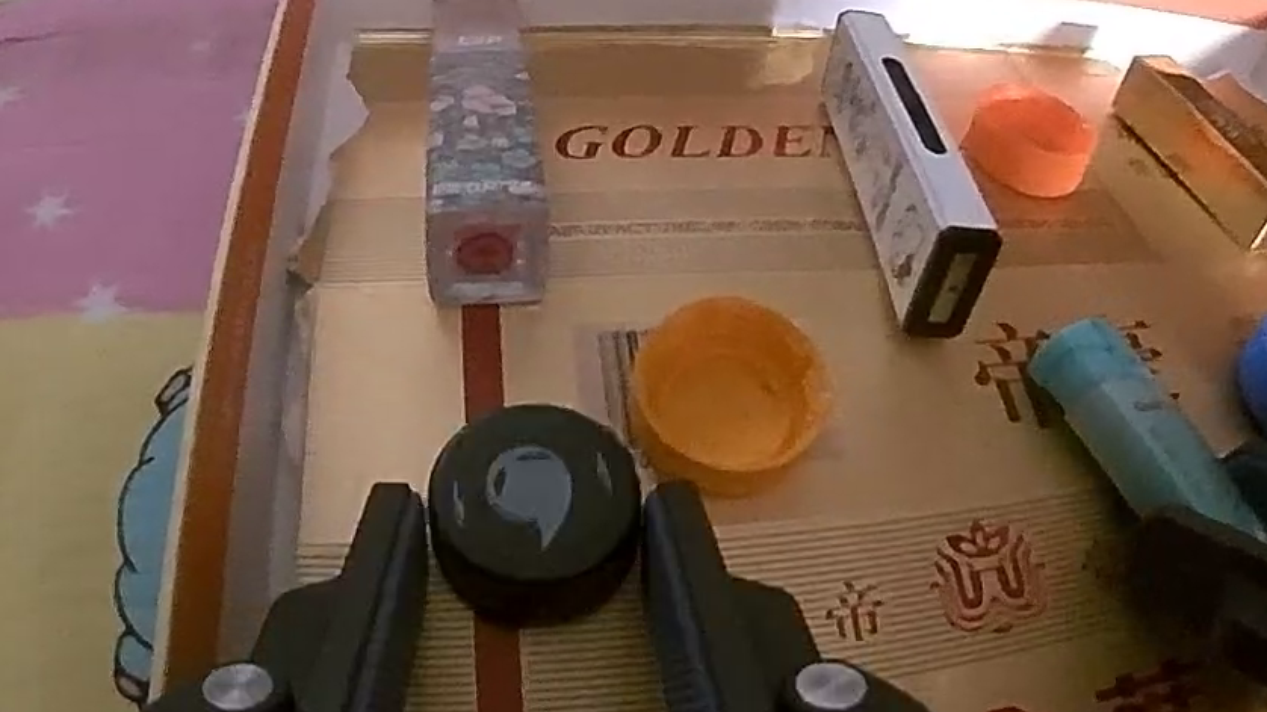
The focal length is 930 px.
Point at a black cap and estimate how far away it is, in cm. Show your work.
Pixel: (537, 499)
Edge pixels: (534, 405), (534, 623)
Size in pixels = 623 − 405 = 218 px
Physical size ≈ 3.0 cm
Distance from the camera = focal length × physical size ÷ size in pixels = 930 × 3.0 ÷ 218 = 12.8 cm
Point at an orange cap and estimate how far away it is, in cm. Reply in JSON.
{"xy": [1024, 138], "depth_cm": 18.6}
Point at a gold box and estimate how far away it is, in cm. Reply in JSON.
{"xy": [1217, 159], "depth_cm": 18.4}
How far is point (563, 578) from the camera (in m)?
0.115
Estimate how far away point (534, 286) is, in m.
0.156
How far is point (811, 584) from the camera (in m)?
0.128
